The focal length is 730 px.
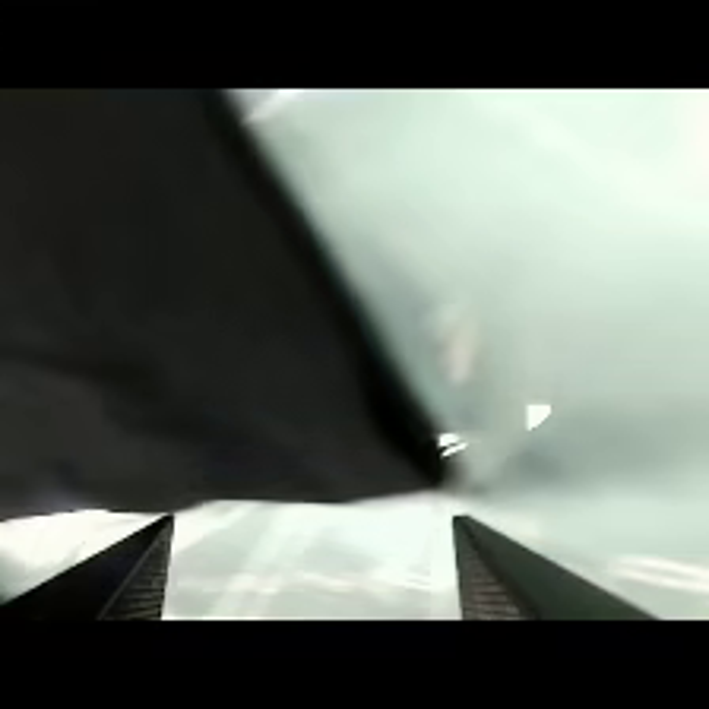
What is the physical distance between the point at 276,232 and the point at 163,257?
0.039m

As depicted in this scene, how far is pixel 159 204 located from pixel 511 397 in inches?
3.76

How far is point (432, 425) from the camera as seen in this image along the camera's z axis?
7.14 inches

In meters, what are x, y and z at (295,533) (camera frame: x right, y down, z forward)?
(-0.004, 0.048, 0.249)

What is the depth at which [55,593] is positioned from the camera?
142 millimetres

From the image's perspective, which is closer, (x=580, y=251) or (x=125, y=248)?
(x=580, y=251)

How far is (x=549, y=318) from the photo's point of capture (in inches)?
5.72

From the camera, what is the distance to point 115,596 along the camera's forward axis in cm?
15.0

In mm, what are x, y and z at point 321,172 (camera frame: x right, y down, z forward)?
(3, -46, 149)

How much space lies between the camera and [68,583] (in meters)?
0.147

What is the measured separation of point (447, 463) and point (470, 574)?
28 mm

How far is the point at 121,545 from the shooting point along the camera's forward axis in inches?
6.69

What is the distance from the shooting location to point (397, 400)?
0.182 m

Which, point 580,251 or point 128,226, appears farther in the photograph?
point 128,226

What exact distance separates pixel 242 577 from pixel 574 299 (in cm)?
19.6

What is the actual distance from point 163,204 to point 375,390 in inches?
2.74

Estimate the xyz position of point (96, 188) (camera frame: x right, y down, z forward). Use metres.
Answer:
(-0.054, -0.052, 0.184)

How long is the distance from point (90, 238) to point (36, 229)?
0.020 m

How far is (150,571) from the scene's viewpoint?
0.566 feet

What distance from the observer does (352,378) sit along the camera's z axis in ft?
0.603
